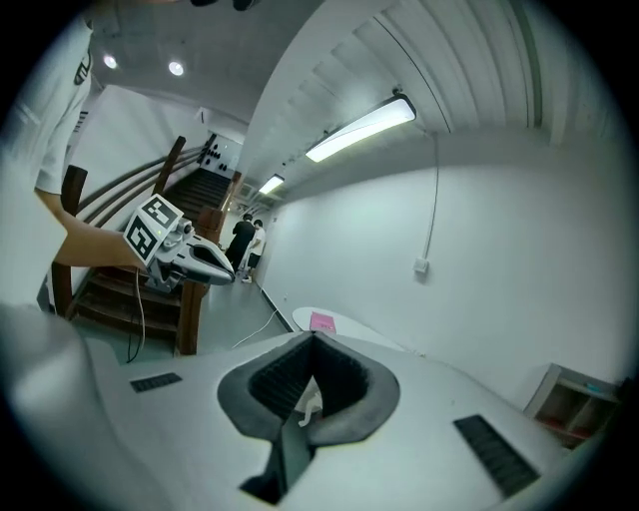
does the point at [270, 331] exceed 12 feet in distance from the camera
no

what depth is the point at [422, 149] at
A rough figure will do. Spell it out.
four feet

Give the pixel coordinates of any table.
[344, 326]

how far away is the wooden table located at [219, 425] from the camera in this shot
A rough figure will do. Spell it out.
not in frame

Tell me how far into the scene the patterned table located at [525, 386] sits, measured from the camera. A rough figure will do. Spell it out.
can't see any patterned table

